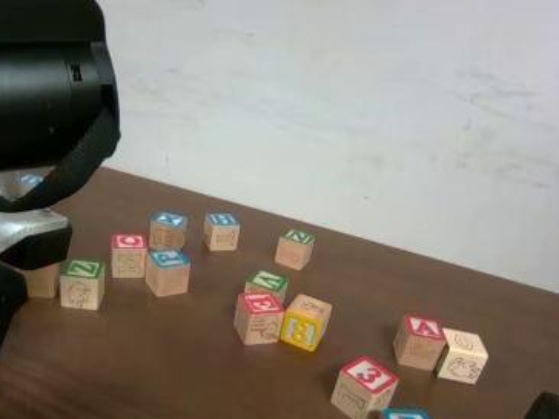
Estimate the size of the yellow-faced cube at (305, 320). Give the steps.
Physical size ≈ 4.0 cm
Opposite edges: (297, 345), (313, 299)
Size in pixels = √((313 − 297)² + (345 − 299)²) = 49 px
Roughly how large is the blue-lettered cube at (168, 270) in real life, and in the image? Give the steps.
Physical size ≈ 4.0 cm
Opposite edges: (168, 250), (168, 295)
Size in pixels = 295 − 250 = 45 px
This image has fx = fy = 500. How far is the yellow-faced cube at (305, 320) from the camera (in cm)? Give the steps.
Depth = focal length × physical size / size in pixels = 500 × 4.0 / 49 = 40.8 cm
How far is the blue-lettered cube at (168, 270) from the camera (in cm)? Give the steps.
Depth = focal length × physical size / size in pixels = 500 × 4.0 / 45 = 44.4 cm
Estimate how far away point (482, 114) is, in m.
0.522
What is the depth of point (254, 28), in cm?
56.4
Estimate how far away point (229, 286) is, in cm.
47.7
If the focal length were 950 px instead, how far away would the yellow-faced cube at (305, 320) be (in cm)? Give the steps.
Depth = focal length × physical size / size in pixels = 950 × 4.0 / 49 = 77.6 cm
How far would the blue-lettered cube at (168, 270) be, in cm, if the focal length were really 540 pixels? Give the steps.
Depth = focal length × physical size / size in pixels = 540 × 4.0 / 45 = 48.0 cm
